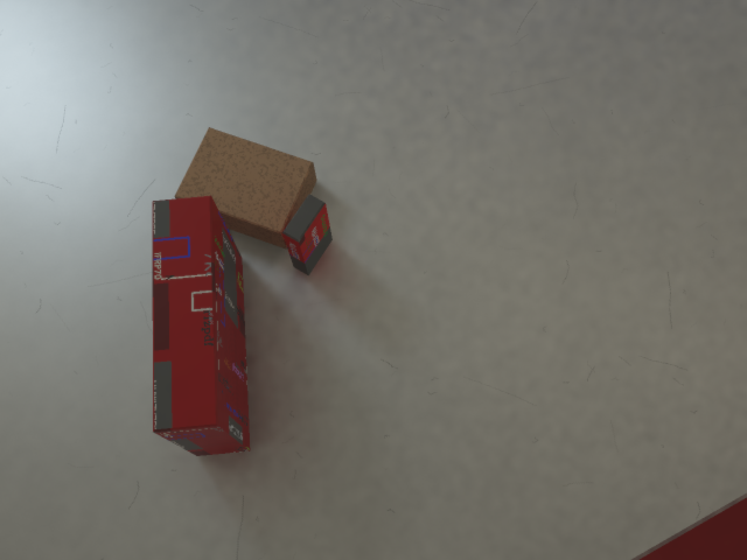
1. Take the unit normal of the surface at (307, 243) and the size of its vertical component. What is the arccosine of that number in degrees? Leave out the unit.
90
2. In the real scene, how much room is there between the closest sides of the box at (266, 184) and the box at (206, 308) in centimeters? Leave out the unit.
1.3
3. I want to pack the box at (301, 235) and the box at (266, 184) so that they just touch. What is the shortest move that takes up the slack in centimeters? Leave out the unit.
0.9
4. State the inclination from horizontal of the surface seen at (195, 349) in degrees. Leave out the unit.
0
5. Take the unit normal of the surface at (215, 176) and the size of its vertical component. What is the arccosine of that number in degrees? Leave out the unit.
0
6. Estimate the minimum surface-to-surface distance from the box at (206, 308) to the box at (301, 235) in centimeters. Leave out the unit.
2.8
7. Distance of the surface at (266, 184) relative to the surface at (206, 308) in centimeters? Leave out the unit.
10.5
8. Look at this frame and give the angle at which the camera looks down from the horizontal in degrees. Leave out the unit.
71
